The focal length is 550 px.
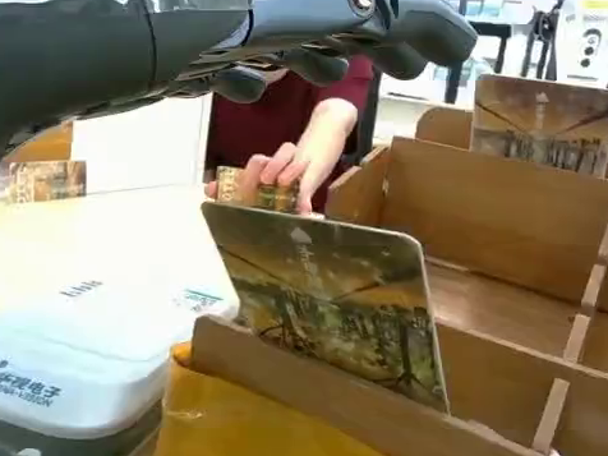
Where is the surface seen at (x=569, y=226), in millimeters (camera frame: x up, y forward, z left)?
(0, 199, -99)

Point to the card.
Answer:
(332, 296)

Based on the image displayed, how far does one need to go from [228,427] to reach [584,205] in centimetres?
14.4

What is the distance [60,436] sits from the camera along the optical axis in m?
0.172

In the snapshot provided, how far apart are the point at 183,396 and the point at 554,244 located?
14.3cm

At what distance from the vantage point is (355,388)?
128mm

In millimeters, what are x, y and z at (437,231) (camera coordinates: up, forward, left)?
(-1, 229, -56)

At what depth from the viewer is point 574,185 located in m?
0.195

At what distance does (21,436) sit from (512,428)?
0.474ft

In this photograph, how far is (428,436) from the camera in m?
0.120

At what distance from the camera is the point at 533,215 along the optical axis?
20.5 centimetres

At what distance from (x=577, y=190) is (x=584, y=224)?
0.041 feet

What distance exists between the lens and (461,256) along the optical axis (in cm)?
22.5

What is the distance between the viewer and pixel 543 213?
203 millimetres

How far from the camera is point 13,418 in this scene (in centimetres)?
17.5
